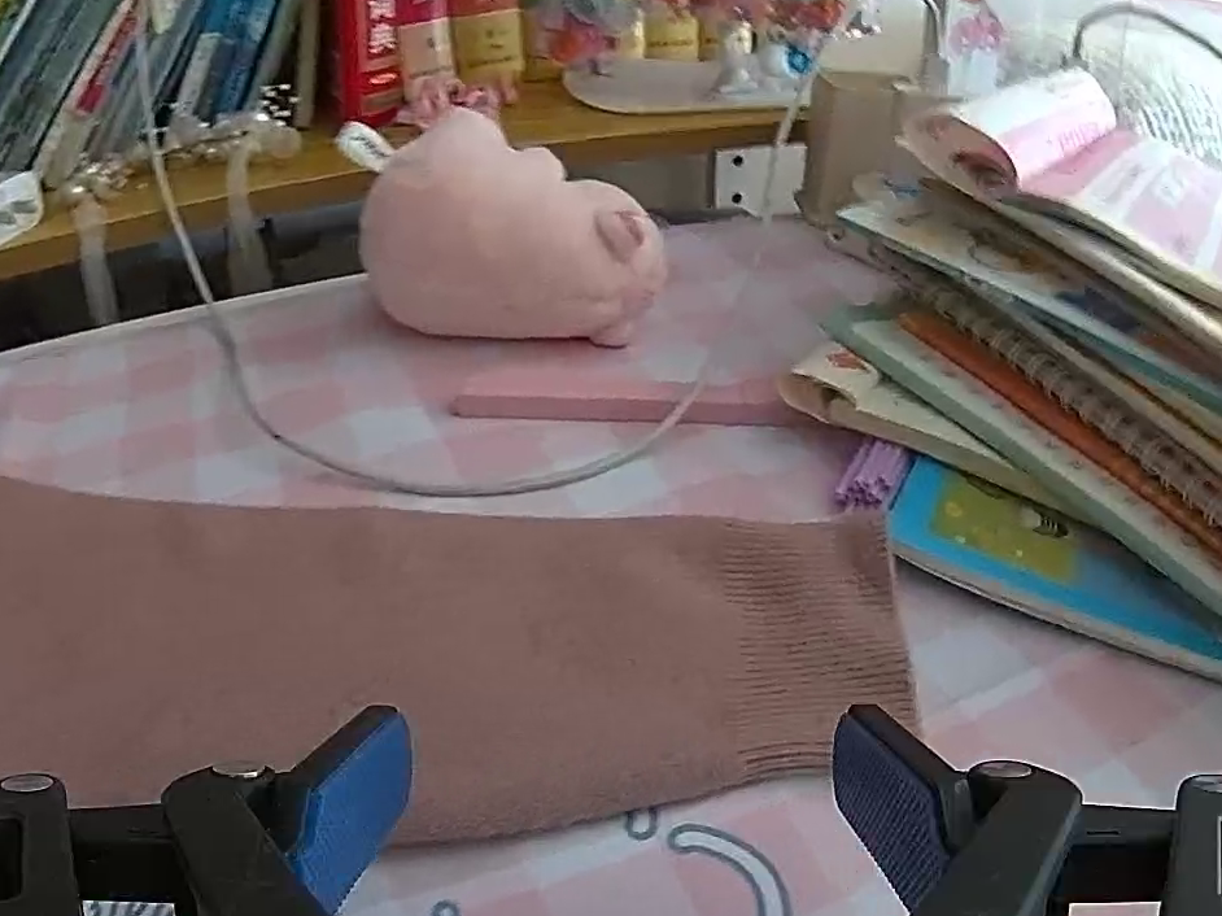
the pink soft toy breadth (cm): 7.2
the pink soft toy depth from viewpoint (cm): 32.1
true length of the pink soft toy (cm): 10.7
